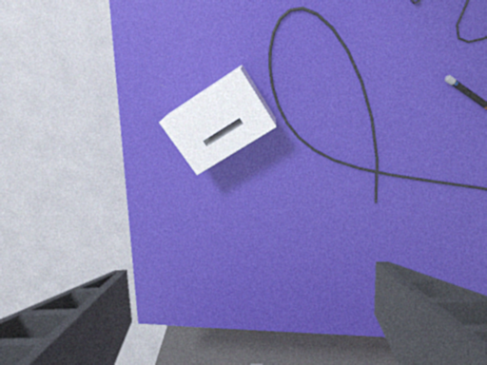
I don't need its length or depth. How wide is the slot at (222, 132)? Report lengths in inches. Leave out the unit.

0.3

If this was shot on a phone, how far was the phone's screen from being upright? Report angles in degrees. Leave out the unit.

68

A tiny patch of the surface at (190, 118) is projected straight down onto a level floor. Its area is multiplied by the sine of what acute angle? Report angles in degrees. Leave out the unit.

90

